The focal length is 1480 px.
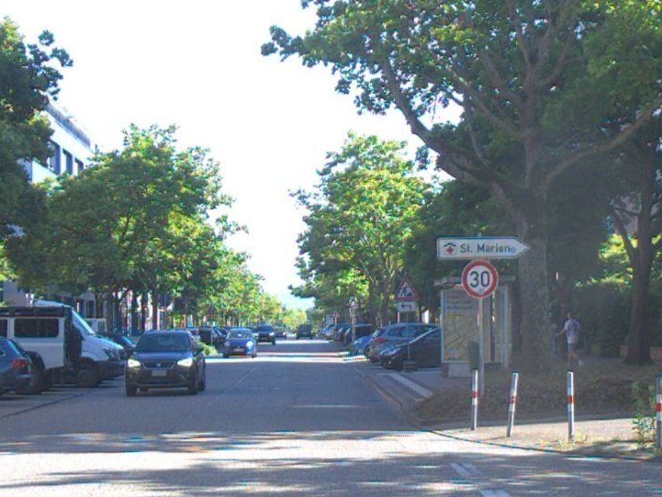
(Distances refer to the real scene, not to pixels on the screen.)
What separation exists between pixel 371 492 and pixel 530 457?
4.44 m

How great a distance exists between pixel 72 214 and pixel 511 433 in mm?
48373

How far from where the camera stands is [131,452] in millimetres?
18308

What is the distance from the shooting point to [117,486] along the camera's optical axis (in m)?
14.2

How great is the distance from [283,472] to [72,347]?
22.1m

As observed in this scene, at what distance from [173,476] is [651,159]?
80.9 ft

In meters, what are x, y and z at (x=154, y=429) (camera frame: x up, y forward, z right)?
(-2.70, 23.15, -2.76)

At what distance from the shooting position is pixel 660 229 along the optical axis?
37902mm

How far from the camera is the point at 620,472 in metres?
15.3

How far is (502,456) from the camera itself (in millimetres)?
17387

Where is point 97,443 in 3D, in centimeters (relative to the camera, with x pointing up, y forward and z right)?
(-253, 2013, -317)

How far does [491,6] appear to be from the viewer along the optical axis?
2601 cm

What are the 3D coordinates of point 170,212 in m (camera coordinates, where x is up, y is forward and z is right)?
(1.60, 69.96, -7.56)

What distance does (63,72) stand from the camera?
28751 millimetres

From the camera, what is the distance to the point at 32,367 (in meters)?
34.5

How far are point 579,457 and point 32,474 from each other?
6314 millimetres

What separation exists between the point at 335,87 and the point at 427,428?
11.8 meters

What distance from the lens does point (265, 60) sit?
28429mm

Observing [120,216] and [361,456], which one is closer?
[361,456]
